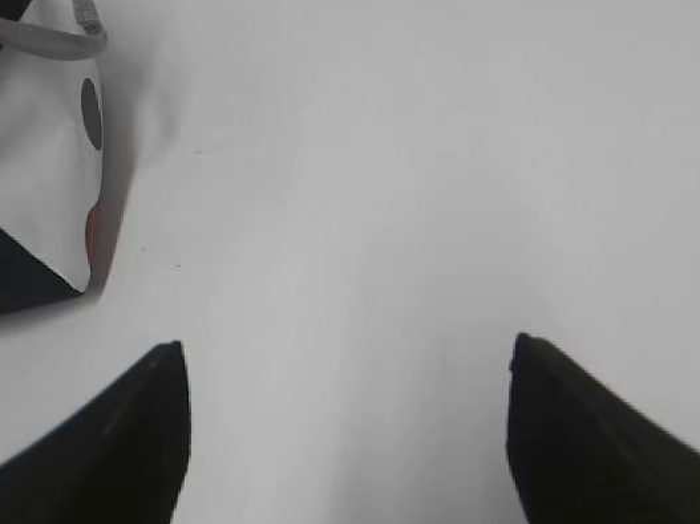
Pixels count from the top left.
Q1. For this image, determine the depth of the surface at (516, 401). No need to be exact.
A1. Depth: 5 inches.

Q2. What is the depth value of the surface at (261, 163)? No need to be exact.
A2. About 18 inches from the camera.

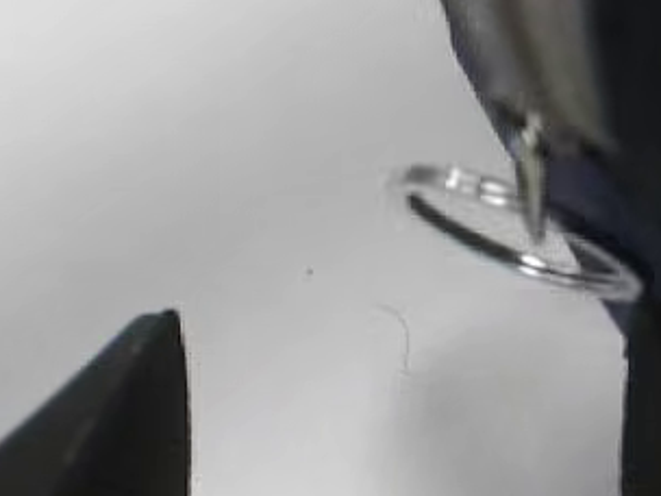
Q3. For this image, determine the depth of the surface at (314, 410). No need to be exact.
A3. Depth: 8 inches.

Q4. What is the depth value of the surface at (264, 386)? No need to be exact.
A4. About 8 inches from the camera.

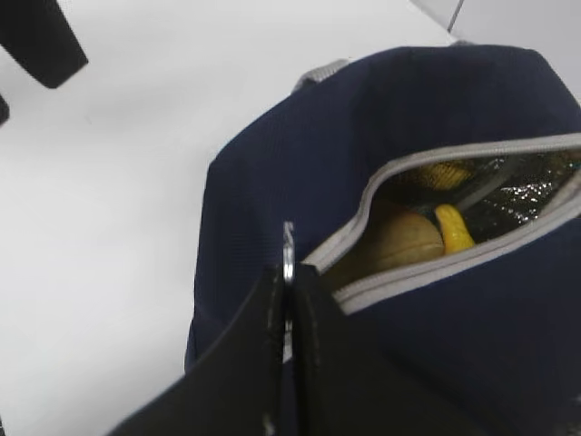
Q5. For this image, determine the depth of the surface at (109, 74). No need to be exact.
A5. Depth: 20 inches.

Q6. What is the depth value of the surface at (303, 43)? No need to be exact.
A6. About 22 inches from the camera.

